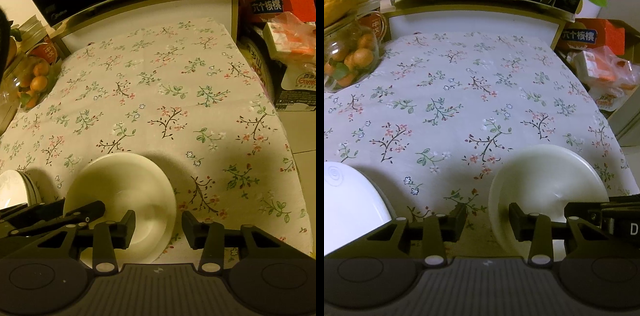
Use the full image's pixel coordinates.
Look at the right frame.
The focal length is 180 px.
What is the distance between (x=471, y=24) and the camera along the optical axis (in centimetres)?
37.6

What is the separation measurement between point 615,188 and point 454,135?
247 millimetres

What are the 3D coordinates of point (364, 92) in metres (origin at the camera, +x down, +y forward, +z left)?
(-0.109, 0.237, 0.194)

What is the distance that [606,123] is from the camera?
10.95 inches

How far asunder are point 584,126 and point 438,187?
0.817ft

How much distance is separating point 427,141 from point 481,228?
11.9cm

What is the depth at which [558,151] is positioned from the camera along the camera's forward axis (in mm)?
164

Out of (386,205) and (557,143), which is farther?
(557,143)

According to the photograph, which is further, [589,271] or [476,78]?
[476,78]

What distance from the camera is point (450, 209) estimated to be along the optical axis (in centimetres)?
17.8

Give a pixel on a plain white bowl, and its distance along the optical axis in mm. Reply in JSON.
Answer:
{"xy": [547, 180], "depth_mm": 176}

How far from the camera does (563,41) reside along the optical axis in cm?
58.1

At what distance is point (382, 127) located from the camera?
212 mm

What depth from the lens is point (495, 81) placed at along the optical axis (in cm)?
28.6

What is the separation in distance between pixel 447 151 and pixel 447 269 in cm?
16.6

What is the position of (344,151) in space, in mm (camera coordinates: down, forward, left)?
(-10, 188, 181)

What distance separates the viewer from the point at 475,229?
0.171 m

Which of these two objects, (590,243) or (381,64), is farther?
(381,64)
